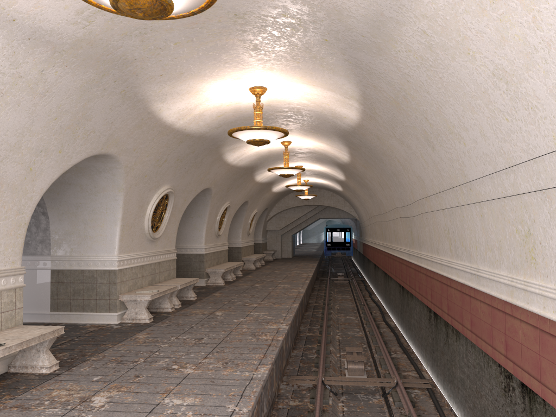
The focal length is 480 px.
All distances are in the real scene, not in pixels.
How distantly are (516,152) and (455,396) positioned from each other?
4685 millimetres

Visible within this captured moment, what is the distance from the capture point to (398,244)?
12315 mm

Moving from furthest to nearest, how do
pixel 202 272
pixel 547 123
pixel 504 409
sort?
1. pixel 202 272
2. pixel 504 409
3. pixel 547 123

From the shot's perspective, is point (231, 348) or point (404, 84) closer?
point (404, 84)

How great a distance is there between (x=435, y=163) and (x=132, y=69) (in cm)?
403

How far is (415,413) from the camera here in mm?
6464

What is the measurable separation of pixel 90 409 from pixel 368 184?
1075cm

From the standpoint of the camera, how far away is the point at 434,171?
21.3 feet

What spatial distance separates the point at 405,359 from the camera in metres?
10.0

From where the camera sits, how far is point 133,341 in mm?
7277

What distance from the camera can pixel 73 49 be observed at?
4997mm

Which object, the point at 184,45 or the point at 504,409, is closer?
the point at 504,409

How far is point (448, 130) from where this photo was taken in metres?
5.09

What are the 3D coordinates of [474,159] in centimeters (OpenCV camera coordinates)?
(196, -49, 479)

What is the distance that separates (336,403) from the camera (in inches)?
305

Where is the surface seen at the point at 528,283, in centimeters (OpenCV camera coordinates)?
(213, 64, 410)

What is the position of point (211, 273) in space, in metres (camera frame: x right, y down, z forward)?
(-2.05, 2.00, 14.82)

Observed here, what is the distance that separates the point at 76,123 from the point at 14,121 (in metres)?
1.02

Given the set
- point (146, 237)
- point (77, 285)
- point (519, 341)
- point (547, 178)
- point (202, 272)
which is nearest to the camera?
point (547, 178)

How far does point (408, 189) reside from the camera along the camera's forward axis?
8893mm

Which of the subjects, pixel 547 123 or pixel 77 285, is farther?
pixel 77 285

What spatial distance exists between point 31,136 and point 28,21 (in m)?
1.64

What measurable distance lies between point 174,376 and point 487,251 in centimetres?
376
